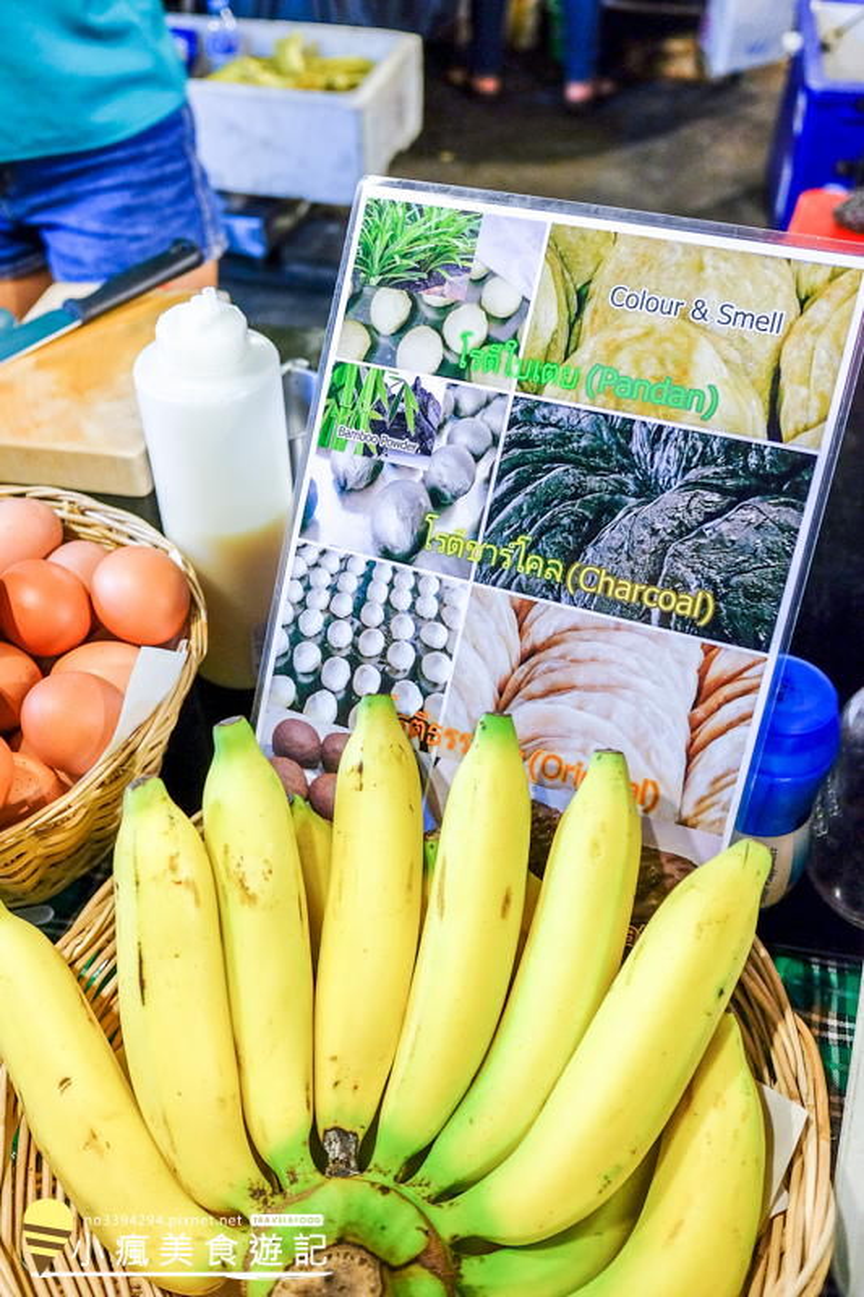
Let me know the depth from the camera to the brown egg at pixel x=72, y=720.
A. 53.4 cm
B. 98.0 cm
A
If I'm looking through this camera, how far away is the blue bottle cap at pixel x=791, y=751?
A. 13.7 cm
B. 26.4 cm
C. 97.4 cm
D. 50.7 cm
D
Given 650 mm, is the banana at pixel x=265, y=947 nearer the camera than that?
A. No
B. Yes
B
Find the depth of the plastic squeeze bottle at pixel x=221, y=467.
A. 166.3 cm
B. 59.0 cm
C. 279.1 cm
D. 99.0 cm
B
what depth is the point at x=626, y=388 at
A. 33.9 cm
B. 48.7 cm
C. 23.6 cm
B
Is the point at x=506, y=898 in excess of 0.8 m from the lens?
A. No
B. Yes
A
